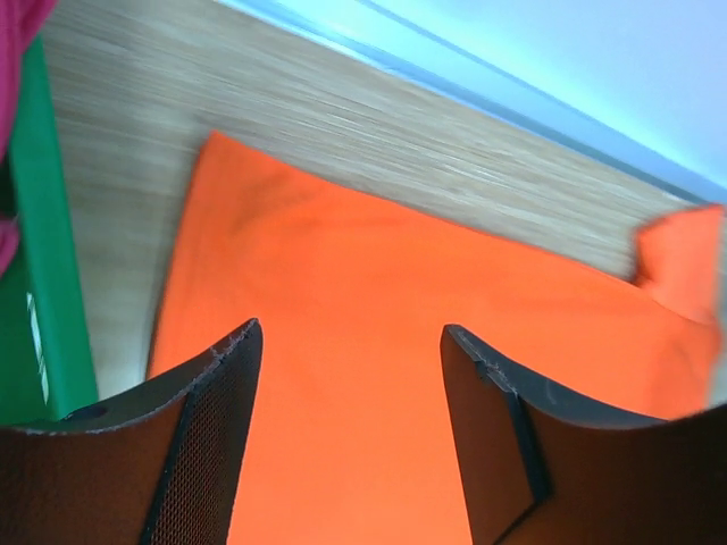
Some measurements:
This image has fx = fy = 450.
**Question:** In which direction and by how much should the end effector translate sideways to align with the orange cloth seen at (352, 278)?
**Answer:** Probably 0.1 inches left.

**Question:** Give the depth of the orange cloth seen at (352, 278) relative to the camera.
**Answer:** 9.5 inches, roughly.

